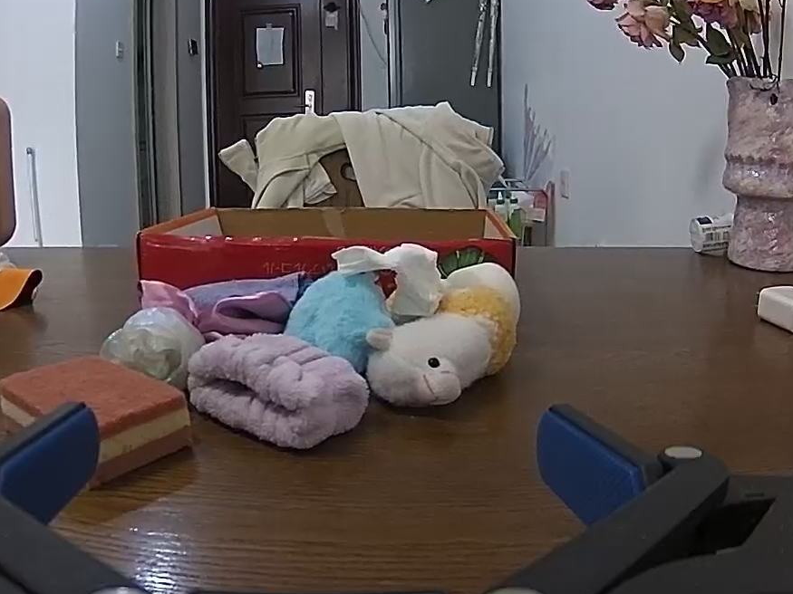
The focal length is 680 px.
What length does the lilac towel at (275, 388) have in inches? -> 4
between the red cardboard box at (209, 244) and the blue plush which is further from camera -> red cardboard box
